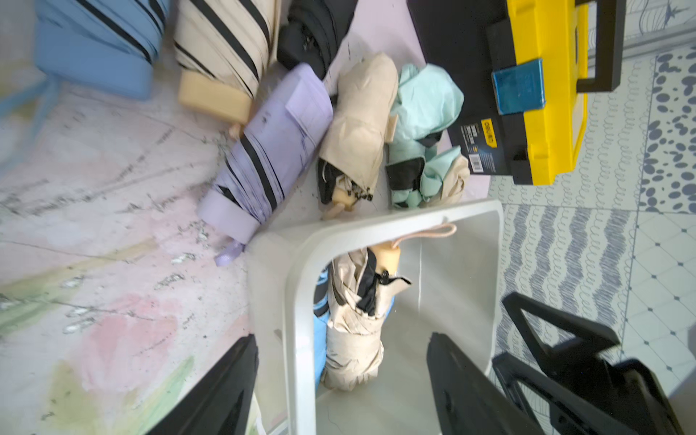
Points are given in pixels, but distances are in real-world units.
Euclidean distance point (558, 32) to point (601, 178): 436 millimeters.
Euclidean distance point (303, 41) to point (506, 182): 689 millimeters.
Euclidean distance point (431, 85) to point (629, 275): 574 millimeters.
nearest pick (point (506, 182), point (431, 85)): Point (431, 85).
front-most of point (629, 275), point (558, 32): Point (558, 32).
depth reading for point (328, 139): 256 millimeters.
